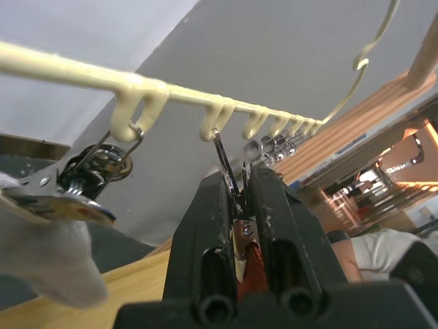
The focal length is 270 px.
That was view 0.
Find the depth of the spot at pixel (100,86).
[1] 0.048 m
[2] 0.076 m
[2] 0.076 m
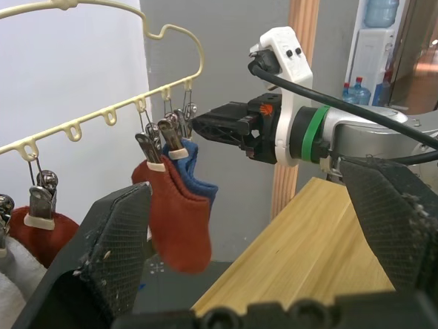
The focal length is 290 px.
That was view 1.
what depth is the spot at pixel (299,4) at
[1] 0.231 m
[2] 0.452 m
[2] 0.452 m
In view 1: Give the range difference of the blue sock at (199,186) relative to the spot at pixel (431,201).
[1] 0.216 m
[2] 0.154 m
[1] 0.216 m
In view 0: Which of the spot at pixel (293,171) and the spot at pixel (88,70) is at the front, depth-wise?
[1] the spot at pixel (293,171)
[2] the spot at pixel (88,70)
[2] the spot at pixel (88,70)
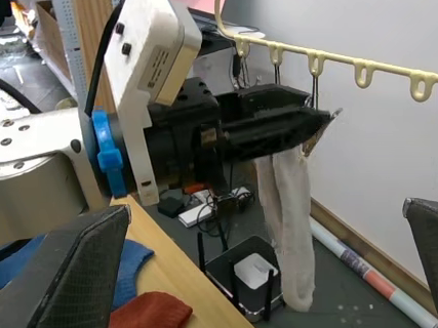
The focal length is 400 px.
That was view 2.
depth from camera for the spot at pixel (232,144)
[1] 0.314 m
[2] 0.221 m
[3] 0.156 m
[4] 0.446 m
[2] 0.221 m
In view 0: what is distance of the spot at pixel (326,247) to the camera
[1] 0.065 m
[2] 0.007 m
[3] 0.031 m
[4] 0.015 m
[1] 0.065 m
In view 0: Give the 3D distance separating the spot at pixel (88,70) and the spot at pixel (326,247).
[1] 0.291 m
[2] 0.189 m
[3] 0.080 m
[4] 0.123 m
[3] 0.080 m
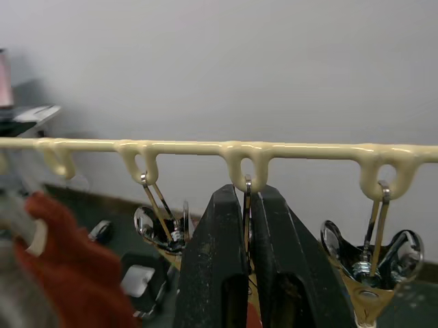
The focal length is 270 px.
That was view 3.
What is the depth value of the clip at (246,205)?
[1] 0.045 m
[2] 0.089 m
[2] 0.089 m
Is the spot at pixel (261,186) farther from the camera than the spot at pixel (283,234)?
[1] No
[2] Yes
[2] Yes
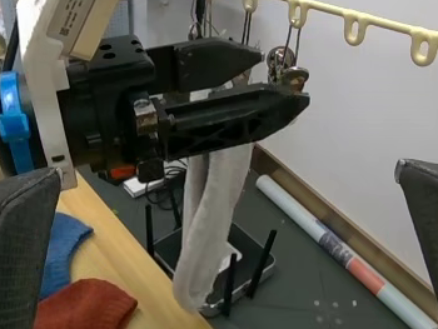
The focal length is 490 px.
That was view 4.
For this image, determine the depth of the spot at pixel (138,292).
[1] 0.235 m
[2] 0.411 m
[2] 0.411 m
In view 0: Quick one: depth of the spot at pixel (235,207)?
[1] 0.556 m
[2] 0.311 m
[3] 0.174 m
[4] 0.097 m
[4] 0.097 m
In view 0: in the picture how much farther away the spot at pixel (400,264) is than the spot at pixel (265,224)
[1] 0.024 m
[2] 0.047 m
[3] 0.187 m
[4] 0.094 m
[4] 0.094 m
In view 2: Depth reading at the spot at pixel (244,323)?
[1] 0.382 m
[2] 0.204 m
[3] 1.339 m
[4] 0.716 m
[1] 0.382 m
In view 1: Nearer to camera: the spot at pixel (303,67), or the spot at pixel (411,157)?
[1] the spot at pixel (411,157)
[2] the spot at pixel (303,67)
[1] the spot at pixel (411,157)
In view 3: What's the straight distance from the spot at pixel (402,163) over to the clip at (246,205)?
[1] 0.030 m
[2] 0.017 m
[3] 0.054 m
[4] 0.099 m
[3] 0.054 m
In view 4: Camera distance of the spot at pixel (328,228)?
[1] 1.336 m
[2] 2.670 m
[1] 1.336 m
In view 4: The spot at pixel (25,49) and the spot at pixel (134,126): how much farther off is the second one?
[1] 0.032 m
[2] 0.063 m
[1] 0.032 m
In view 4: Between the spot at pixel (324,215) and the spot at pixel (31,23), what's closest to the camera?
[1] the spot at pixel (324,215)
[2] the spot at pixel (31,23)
[2] the spot at pixel (31,23)
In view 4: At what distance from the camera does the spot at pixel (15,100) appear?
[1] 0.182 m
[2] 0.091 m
[1] 0.182 m
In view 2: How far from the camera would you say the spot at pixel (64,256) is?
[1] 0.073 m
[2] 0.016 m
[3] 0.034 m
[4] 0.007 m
[1] 0.073 m
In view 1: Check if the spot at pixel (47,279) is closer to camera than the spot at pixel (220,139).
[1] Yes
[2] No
[1] Yes
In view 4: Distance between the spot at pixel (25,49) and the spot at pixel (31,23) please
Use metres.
0.010 m.
